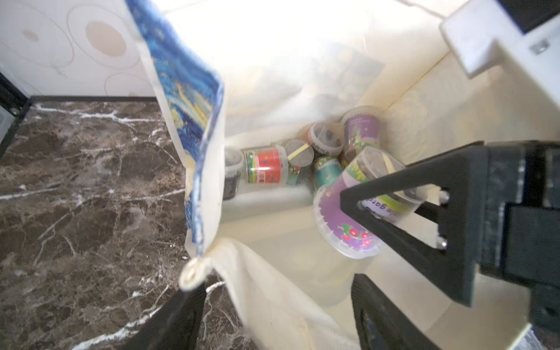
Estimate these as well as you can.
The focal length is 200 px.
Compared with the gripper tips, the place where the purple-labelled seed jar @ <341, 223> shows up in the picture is higher.
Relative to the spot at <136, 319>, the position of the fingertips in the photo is higher.
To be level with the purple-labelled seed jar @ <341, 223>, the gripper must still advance 5.7 cm.
